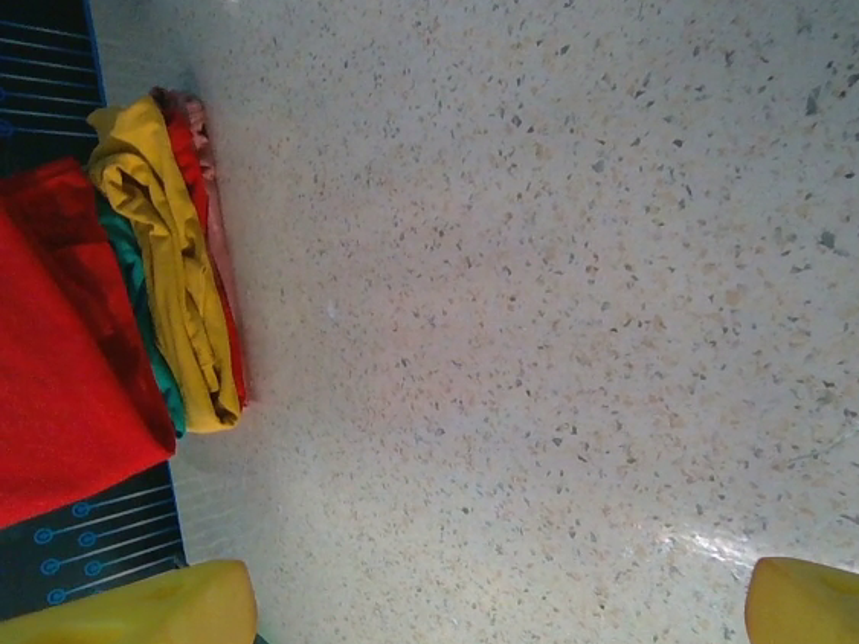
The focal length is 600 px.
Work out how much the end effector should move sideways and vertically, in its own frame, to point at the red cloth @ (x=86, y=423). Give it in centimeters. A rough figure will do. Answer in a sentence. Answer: It's 26 centimetres to the left and 13 centimetres down.
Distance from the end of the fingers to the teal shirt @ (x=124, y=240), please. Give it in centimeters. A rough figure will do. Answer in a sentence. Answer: I'd put it at 41 centimetres.
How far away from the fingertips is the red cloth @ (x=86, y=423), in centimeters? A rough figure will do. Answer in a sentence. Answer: I estimate 39 centimetres.
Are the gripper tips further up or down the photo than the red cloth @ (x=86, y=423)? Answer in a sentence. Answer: The gripper tips are further down in the photo.
